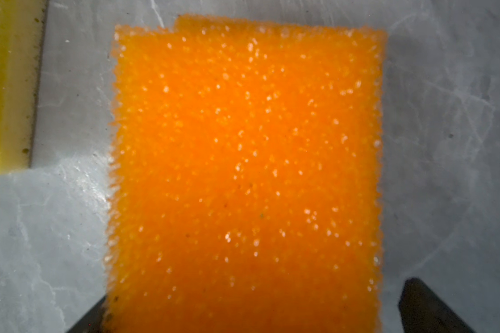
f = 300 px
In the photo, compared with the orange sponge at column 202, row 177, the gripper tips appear lower.
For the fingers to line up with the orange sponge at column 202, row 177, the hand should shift 2 cm left.
